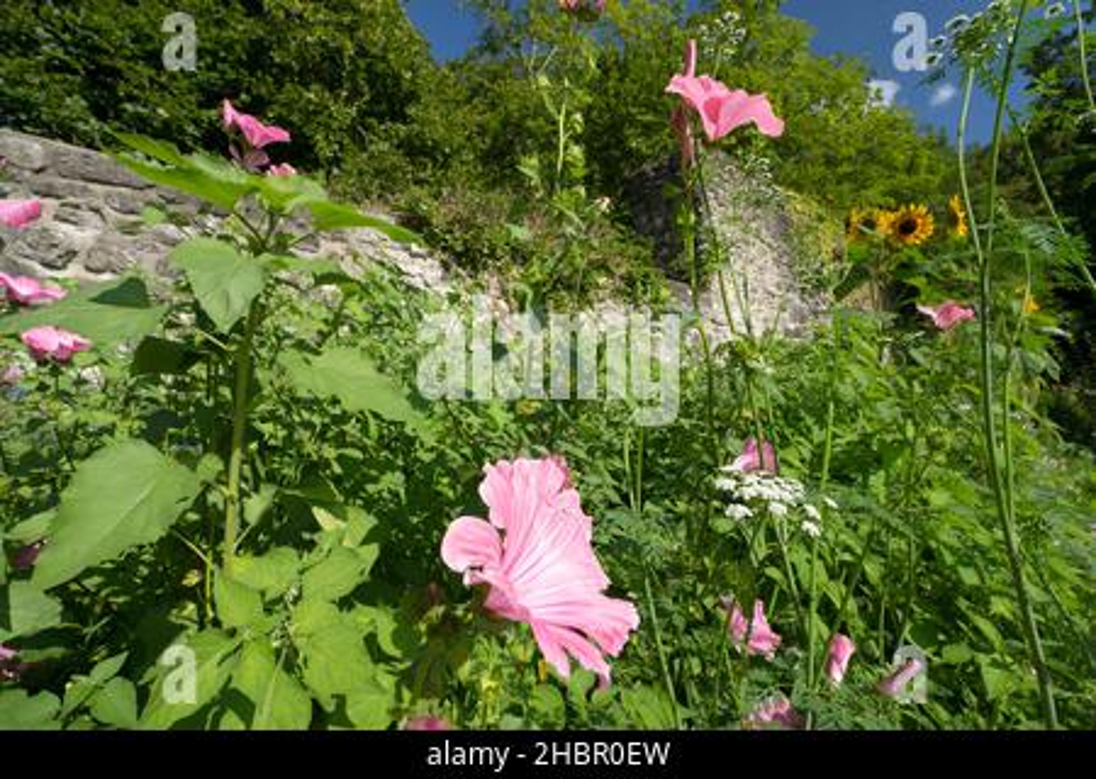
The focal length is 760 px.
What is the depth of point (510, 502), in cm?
31.8
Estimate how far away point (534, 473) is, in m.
0.330
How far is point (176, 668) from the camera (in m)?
0.298
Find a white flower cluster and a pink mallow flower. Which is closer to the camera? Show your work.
White flower cluster: at (768, 497), depth ≈ 44.8 cm
Pink mallow flower: at (541, 563), depth ≈ 32.1 cm
Depths: 32.1 < 44.8
Closer: pink mallow flower
